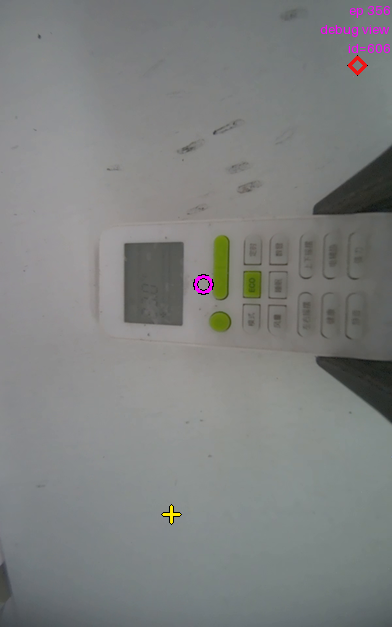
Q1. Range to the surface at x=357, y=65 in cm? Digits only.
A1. 9.0

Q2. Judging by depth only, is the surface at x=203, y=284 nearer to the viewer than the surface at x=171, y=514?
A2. yes

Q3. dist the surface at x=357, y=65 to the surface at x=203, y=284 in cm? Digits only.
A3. 10.8

